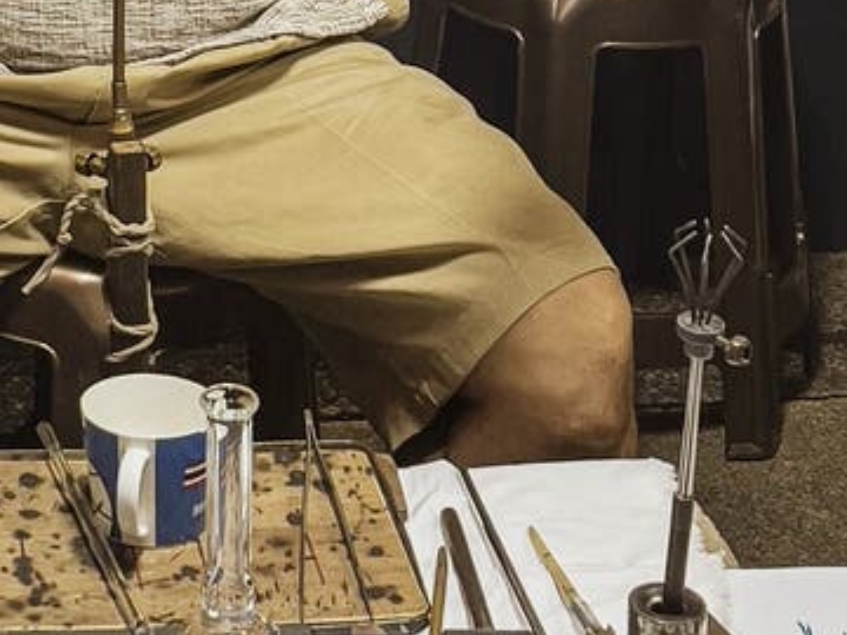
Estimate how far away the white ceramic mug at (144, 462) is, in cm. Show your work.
Opposite edges: (144, 372), (144, 551)
Physical size across the line of sight ≈ 17.0 cm
Size in pixels = 551 - 372 = 179 px
Focal length ≈ 2680 px
Depth = focal length × physical size / size in pixels = 2680 × 17.0 / 179 = 254.5 cm
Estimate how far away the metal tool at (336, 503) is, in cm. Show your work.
Opposite edges: (303, 414), (368, 621)
Physical size across the line of sight ≈ 21.6 cm
Size in pixels = √((368 - 303)² + (621 - 414)²) = 217 px
Depth = focal length × physical size / size in pixels = 2680 × 21.6 / 217 = 266.8 cm
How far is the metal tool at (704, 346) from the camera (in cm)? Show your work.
Opposite edges: (689, 223), (684, 608)
Physical size across the line of sight ≈ 32.0 cm
Size in pixels = √((689 - 684)² + (608 - 223)²) = 385 px
Depth = focal length × physical size / size in pixels = 2680 × 32.0 / 385 = 222.8 cm
